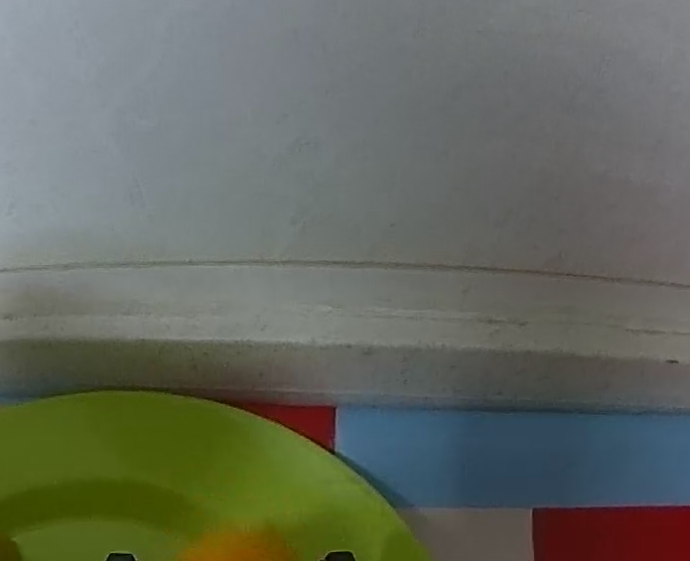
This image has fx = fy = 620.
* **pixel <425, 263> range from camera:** 19.0 centimetres
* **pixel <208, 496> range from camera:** 17.2 centimetres
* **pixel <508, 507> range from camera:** 18.4 centimetres
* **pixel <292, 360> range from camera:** 19.3 centimetres
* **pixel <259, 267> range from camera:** 19.2 centimetres
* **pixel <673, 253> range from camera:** 18.3 centimetres
